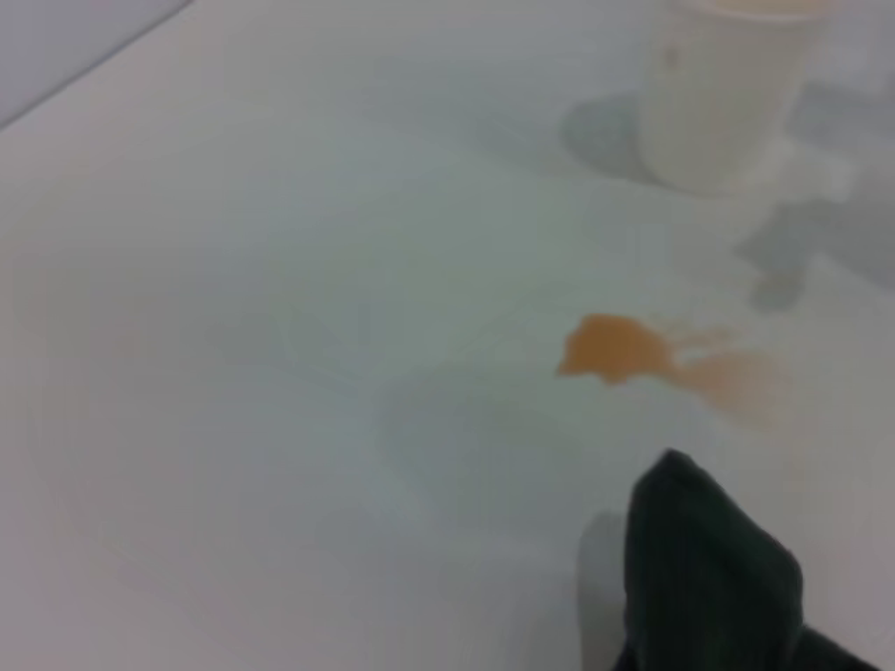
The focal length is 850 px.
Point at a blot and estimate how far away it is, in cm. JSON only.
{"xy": [617, 348], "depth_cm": 29.7}
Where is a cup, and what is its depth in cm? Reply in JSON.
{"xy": [726, 91], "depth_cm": 31.8}
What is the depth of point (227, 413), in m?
0.274
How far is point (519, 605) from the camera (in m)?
0.231
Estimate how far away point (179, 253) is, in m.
0.326
